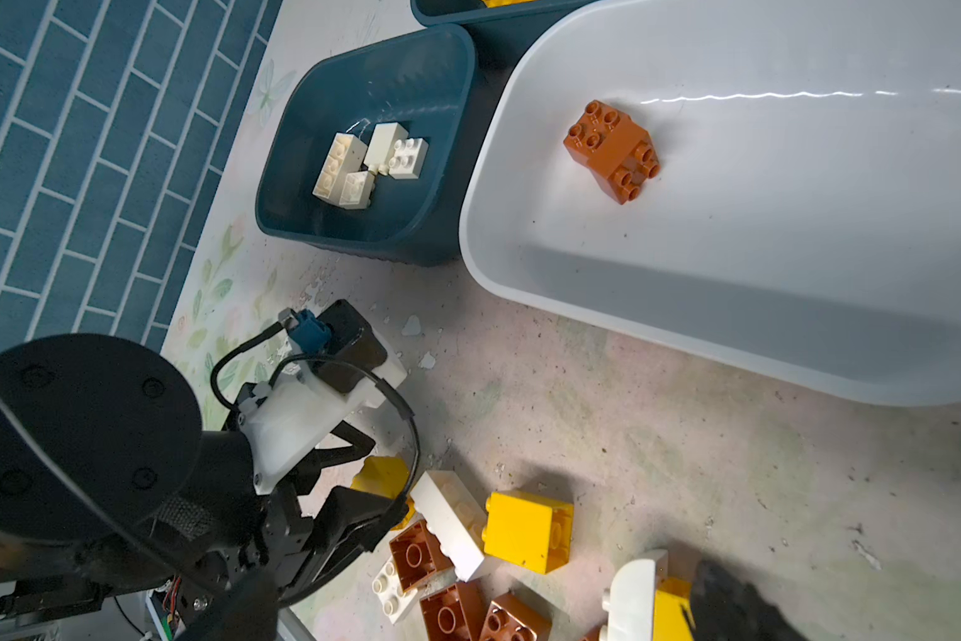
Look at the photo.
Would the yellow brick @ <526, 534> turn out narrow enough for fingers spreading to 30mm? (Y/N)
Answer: N.
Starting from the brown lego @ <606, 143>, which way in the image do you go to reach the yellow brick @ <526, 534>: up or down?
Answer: down
